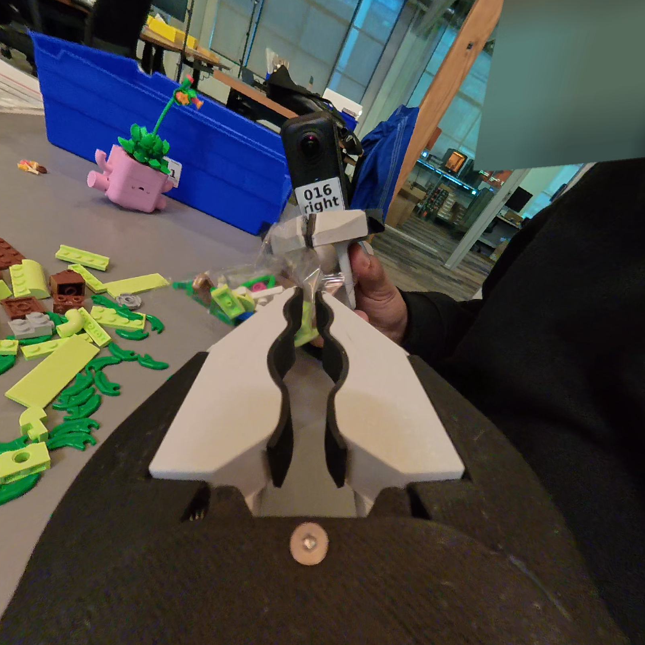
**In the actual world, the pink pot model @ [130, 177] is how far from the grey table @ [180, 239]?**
Straight line: 71 mm.

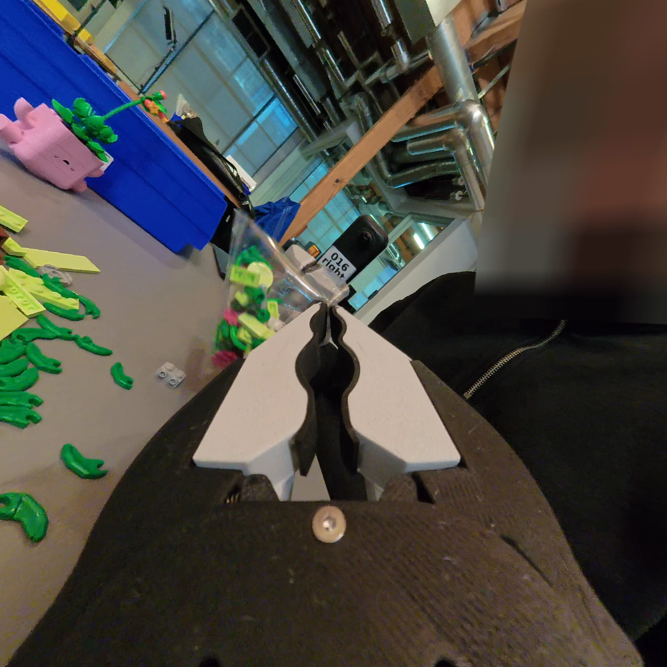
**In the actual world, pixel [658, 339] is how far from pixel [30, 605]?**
Straight line: 394 mm.

